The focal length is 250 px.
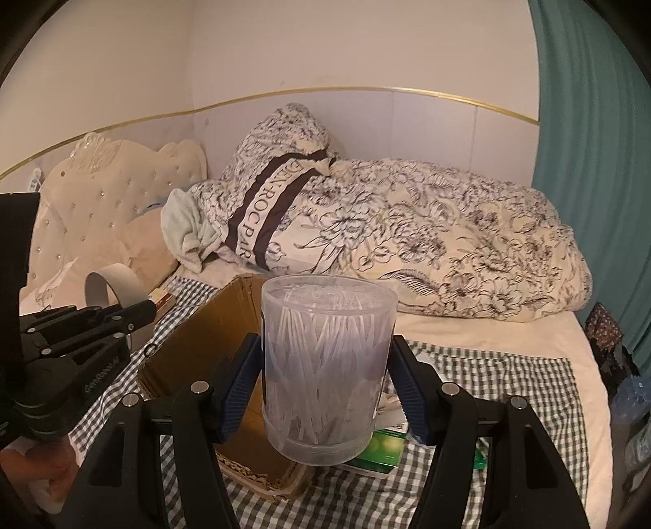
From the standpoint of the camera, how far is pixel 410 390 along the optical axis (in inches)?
3.07

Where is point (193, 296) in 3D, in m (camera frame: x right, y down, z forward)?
(-0.345, 0.061, 0.594)

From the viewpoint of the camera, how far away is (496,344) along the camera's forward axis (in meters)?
0.446

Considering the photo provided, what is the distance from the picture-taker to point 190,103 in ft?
4.213

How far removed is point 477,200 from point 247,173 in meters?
0.687

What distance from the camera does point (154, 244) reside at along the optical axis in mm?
640

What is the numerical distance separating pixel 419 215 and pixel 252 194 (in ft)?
1.387

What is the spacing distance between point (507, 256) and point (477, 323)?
18.6cm

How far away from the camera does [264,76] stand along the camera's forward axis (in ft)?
3.503

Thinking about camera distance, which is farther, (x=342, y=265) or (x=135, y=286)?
(x=342, y=265)

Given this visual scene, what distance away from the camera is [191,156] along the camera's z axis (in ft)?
4.451

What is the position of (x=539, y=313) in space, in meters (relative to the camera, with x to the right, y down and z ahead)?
(0.543, 0.102, 0.459)

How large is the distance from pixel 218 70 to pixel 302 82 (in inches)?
26.28

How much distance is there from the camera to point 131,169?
0.989 m

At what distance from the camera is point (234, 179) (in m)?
0.807

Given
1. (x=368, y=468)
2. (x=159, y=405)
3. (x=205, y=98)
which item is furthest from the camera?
(x=205, y=98)

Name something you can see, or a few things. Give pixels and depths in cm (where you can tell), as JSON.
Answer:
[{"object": "white tape ring", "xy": [116, 284]}, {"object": "green packet", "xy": [379, 448], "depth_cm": 24.2}, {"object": "open cardboard box", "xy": [191, 338], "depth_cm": 33.2}]

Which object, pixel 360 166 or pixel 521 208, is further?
pixel 360 166
